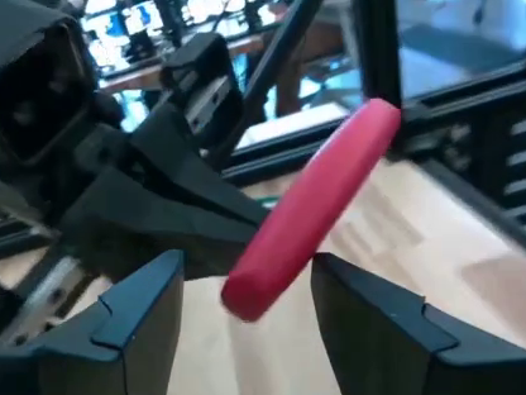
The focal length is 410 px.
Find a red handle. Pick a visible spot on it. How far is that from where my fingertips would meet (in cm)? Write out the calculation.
Where the fingertips would meet: at (250, 270), depth ~ 11.0 cm
Red handle: at (311, 208), depth ~ 9.6 cm
Forward = object depth - fingertip depth = 9.6 - 11.0 = -1.4 cm
Right of the fingertips ~ 1.3 cm
Down from the fingertips ~ -1.7 cm
Total distance = sqrt(forward**2 + right**2 + down**2) = sqrt((-1.4)**2 + 1.3**2 + (-1.7)**2) = 2.6 cm
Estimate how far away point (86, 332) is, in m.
0.064
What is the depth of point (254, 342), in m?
0.303
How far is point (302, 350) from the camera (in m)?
0.286
